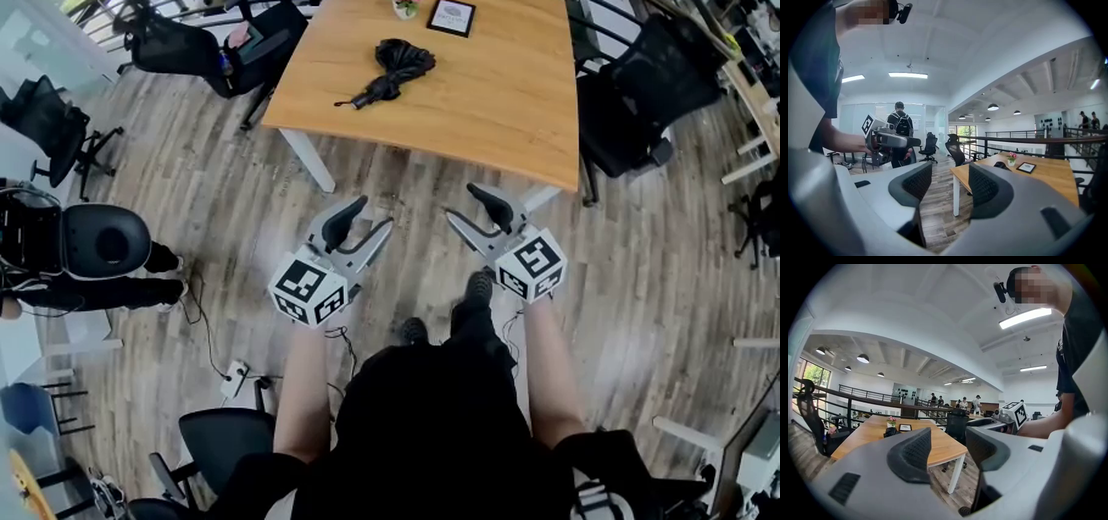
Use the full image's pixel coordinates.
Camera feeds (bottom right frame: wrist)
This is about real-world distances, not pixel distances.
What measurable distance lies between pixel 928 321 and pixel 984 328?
1767 millimetres

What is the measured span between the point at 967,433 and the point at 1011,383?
548.7 centimetres

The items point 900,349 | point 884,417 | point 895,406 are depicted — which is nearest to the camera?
point 884,417

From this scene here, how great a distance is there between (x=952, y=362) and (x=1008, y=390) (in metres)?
4.238

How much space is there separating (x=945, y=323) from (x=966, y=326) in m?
0.709

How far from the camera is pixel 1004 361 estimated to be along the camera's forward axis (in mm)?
3172

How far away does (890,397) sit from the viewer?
5.160 m

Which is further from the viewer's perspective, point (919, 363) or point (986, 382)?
point (919, 363)

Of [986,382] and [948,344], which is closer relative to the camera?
[948,344]

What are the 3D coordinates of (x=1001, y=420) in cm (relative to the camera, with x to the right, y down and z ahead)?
(17.2, 9.7, 20.7)

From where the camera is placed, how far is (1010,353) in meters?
2.590

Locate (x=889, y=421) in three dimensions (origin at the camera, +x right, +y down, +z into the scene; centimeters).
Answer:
(-63.7, 33.5, 65.3)

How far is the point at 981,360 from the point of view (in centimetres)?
273.9

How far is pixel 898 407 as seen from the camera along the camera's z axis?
1190 mm

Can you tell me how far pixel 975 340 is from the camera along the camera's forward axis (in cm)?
254.2

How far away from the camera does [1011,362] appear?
306.6cm

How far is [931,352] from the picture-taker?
1541 mm

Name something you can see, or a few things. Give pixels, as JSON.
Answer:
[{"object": "curved dark railing", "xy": [863, 395]}]
